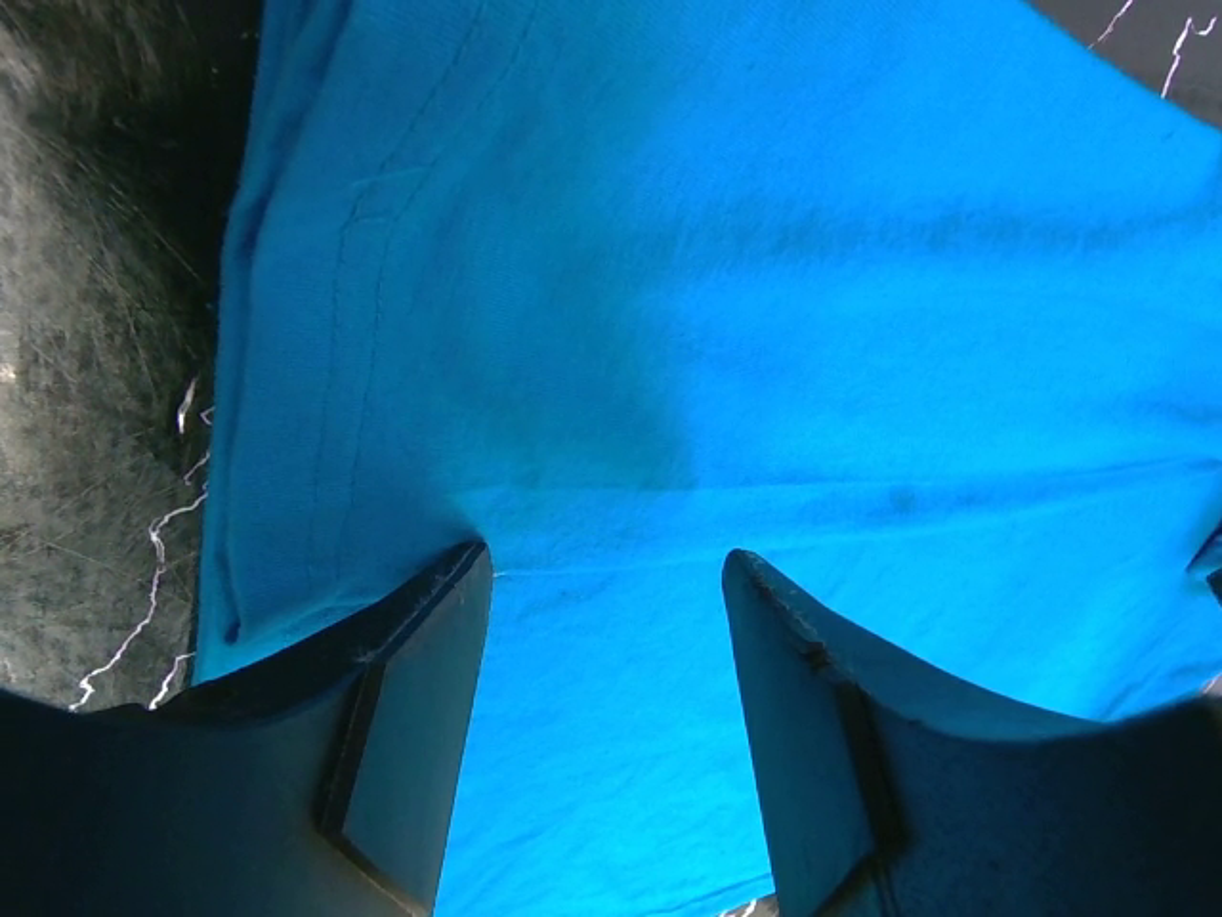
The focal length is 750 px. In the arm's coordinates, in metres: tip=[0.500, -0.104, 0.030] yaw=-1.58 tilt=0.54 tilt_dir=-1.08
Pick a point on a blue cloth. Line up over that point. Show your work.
Blue cloth: at (764, 287)
Going straight down, the gripper lands at: (574, 521)
Offset right in the picture ≈ 0.043 m
Offset up in the picture ≈ 0.045 m
Picture right, in the arm's axes = (cos(yaw), sin(yaw)) = (cos(-1.58), sin(-1.58)) = (-0.009, -1.000)
Picture up, in the arm's axes = (-sin(yaw), cos(yaw)) = (1.000, -0.009)
Move = offset right × picture right + offset up × picture up = 0.043 × (-0.009, -1.000) + 0.045 × (1.000, -0.009) = (0.045, -0.043) m
Goal = tip + move = (0.500, -0.104) + (0.045, -0.043) = (0.545, -0.147) m
Distance to move = √(0.045² + (-0.043)²) = 0.062 m
Lined up to begin with (within 0.02 m)? 0.062 ≥ 0.02, so no
